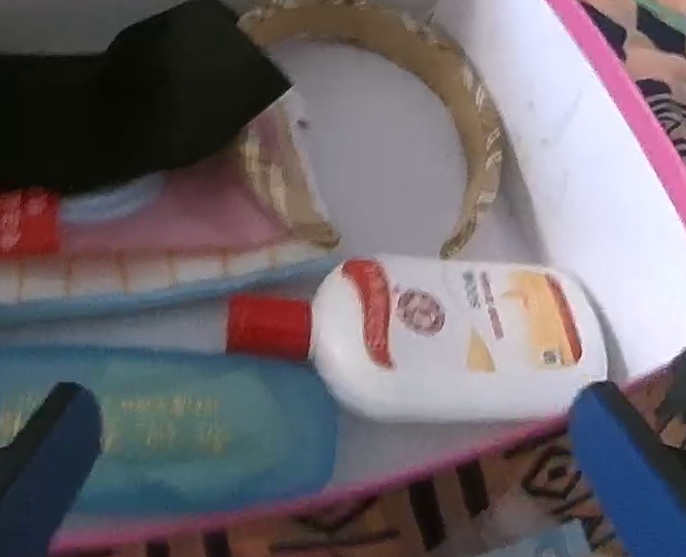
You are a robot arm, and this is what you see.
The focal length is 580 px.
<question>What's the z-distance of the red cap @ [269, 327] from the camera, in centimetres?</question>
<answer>That's 20.9 cm.</answer>
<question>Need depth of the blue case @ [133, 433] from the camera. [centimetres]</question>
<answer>I'd estimate 17.4 cm.</answer>
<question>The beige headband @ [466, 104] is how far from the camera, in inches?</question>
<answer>That's 11.5 in.</answer>
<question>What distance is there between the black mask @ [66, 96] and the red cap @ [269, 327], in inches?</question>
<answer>roughly 4.9 in</answer>
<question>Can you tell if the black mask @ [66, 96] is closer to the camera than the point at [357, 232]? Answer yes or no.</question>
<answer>Yes</answer>
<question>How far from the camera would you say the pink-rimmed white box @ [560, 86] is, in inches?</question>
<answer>Around 9.2 in.</answer>
